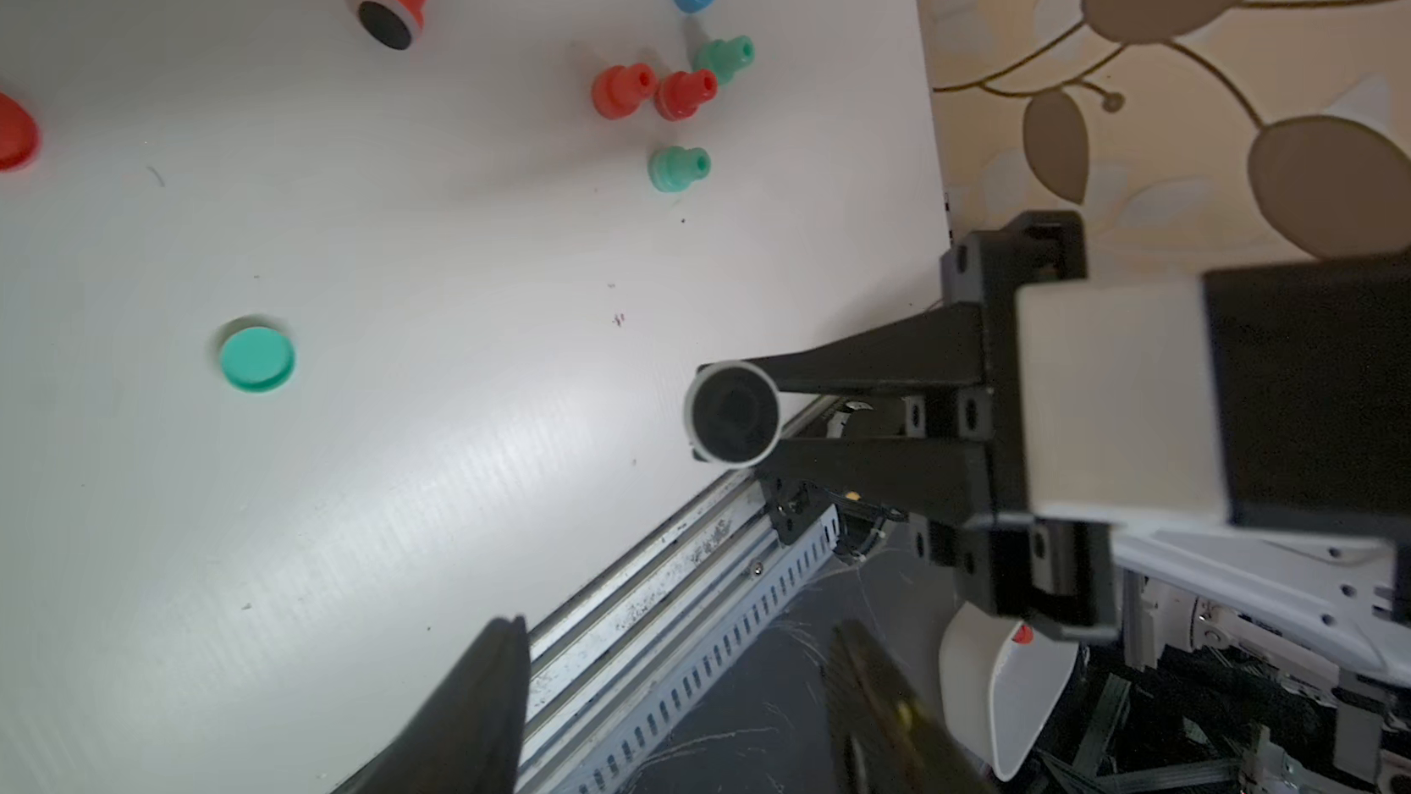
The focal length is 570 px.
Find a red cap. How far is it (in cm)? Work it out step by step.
Pixel: (621, 87)
Opposite edges: (597, 110), (647, 65)
Size in pixels = sqrt((647 - 597)^2 + (110 - 65)^2) = 67 px
Real size: about 3.9 cm
Depth = focal length * real size / size in pixels = 570 * 3.9 / 67 = 33.2 cm
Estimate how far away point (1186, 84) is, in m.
0.483
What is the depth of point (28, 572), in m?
0.208
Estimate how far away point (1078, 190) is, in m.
0.572
